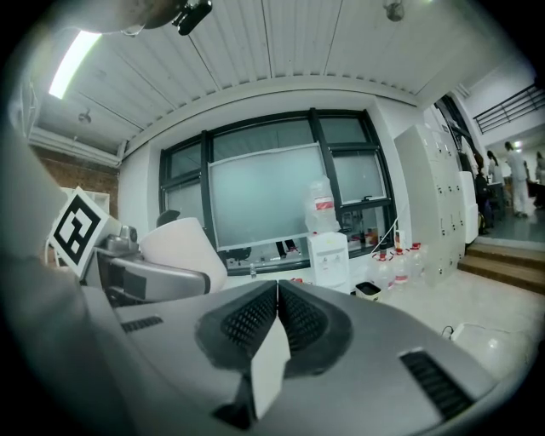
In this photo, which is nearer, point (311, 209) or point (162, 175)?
point (311, 209)

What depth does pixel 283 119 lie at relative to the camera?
1.645 metres

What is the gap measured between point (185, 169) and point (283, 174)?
1.613m

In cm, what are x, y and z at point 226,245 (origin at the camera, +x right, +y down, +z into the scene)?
(-67.3, 38.4, 167.6)

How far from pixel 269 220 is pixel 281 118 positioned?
149.9 centimetres

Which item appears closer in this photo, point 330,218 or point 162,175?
point 330,218

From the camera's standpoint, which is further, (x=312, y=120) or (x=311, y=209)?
(x=312, y=120)

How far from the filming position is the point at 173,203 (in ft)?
5.713

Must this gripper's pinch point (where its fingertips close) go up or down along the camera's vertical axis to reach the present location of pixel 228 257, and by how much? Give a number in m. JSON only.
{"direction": "down", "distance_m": 0.525}

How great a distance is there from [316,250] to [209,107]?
7.030 feet

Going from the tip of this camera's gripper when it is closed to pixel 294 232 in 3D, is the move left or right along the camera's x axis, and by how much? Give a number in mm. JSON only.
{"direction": "right", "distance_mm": 244}

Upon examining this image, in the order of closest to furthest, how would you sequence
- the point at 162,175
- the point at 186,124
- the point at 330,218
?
the point at 330,218 < the point at 186,124 < the point at 162,175

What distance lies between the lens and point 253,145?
67.63 inches

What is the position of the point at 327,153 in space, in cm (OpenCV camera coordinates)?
(66.3, -81.6, 148.4)

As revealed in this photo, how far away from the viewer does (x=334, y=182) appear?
4.859 ft

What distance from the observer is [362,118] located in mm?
1519

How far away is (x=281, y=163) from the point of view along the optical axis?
5.290 ft

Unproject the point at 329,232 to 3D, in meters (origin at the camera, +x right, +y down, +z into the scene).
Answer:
(0.444, 0.127, 1.017)

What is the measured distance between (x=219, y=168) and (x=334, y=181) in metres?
1.556

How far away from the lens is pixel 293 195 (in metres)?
1.605

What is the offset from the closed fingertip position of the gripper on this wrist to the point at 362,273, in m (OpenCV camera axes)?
(0.961, 0.565, 1.088)

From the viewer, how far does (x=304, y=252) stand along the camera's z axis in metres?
1.667

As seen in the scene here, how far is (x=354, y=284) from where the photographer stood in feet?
3.909

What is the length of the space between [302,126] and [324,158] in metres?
0.670

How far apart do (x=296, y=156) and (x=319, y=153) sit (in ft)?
1.032

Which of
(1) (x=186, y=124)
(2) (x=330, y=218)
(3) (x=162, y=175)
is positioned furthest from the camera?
(3) (x=162, y=175)

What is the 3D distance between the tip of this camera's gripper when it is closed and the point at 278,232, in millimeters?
1522
